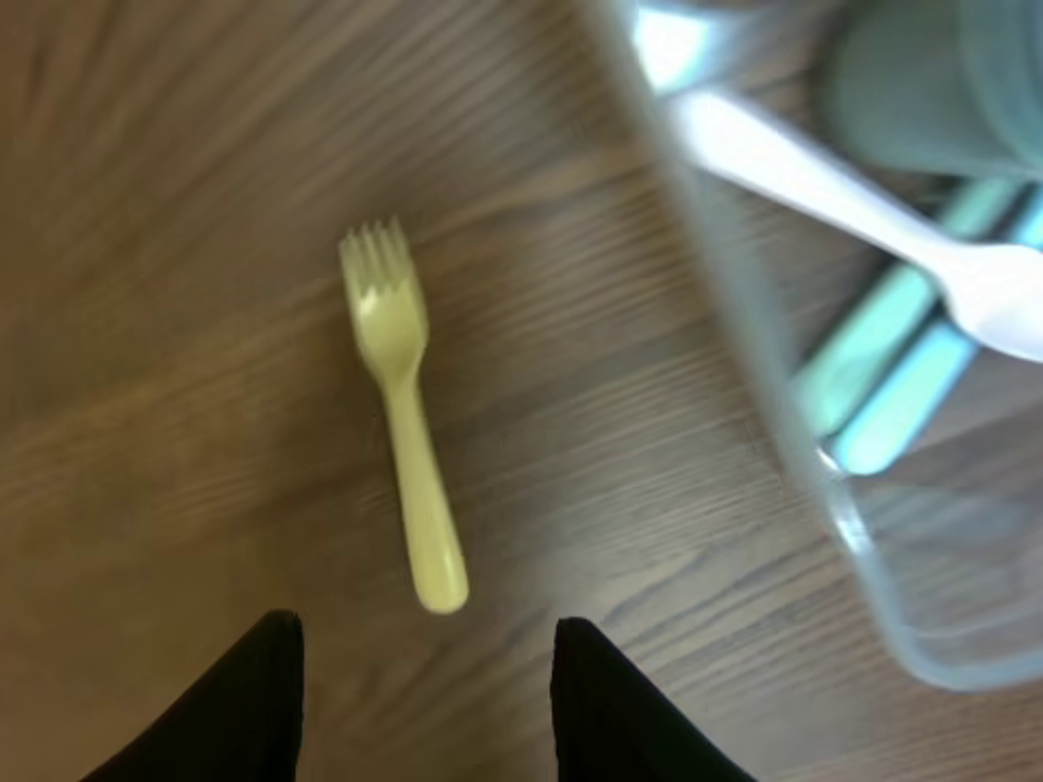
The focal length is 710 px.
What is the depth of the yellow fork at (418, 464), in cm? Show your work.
Physical size ~ 15.9 cm
Edges: (370, 226), (448, 611)
Apparent size = sqrt((448 - 370)**2 + (611 - 226)**2) = 393 px
Depth = focal length * physical size / apparent size = 710 * 15.9 / 393 = 28.7 cm
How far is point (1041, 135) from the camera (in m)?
0.146
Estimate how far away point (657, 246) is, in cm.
25.3
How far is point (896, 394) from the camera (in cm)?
25.9
